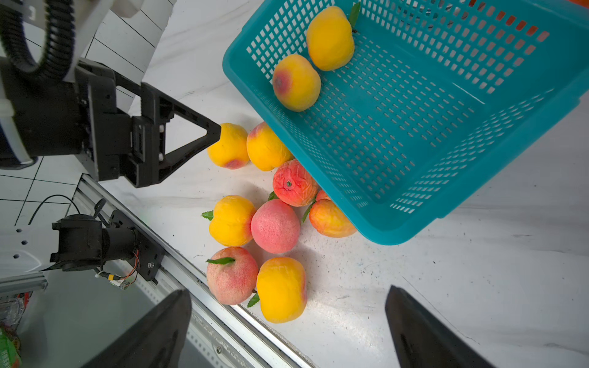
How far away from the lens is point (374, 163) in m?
0.316

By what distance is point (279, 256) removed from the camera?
31.3cm

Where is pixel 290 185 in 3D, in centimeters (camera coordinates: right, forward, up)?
(0.3, 29.1, -0.1)

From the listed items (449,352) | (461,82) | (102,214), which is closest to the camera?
(449,352)

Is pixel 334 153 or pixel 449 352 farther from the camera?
pixel 334 153

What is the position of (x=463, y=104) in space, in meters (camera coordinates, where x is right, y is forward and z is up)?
(0.245, 0.288, 0.104)

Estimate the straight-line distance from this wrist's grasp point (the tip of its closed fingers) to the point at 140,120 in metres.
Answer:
0.148

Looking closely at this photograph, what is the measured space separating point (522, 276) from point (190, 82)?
2.195 feet

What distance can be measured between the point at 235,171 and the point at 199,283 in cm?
20.9

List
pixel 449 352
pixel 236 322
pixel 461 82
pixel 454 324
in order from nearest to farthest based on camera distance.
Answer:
1. pixel 449 352
2. pixel 454 324
3. pixel 461 82
4. pixel 236 322

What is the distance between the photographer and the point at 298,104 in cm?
33.1

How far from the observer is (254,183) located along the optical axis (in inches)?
15.36

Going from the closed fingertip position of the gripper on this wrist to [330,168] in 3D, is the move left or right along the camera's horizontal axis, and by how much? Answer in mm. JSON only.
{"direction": "right", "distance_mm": 58}

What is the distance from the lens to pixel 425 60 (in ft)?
1.012

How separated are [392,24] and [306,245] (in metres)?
0.348

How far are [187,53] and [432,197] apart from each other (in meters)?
0.613

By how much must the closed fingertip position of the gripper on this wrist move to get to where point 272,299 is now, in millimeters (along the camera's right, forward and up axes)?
(-21, 174, -90)

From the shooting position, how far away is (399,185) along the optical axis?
29.7 cm

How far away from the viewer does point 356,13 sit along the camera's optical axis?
33.0cm

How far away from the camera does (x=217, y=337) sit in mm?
354

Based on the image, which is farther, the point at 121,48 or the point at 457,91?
the point at 121,48

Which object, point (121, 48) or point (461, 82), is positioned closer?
point (461, 82)

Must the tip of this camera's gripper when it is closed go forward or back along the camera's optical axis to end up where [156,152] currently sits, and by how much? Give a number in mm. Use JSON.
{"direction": "forward", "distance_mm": 59}

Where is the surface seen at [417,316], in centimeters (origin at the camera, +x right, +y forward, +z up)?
(4.9, 7.7, -4.6)

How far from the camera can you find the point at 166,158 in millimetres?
170

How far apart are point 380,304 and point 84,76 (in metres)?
0.371

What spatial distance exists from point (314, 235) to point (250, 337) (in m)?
0.188
